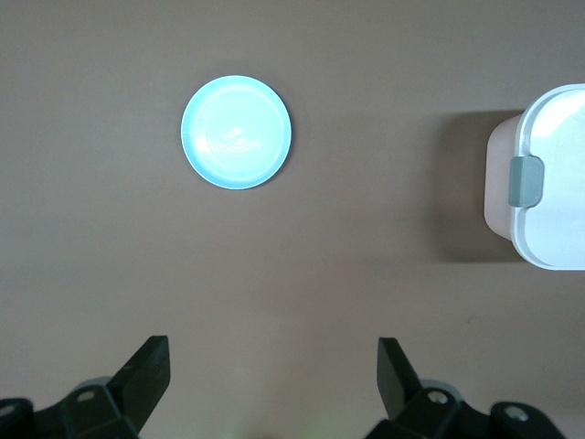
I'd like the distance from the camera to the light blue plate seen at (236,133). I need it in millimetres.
598
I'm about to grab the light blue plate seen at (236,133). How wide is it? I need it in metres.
0.186
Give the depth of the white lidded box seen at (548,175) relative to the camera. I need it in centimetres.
44.2
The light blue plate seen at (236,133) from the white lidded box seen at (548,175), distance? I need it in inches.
18.0
